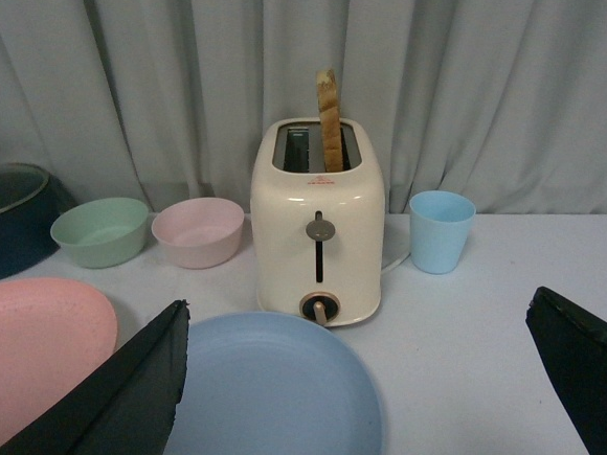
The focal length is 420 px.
For the shortest reach from an image edge to the pink plate near column 43, row 332, should the arm enter from the left or right edge?
Answer:
Left.
Were the pink plate near column 43, row 332 exchanged with an item placed at the very middle of the picture, in which direction, right or left, would the pink plate near column 43, row 332 be carried?
Answer:
Right.
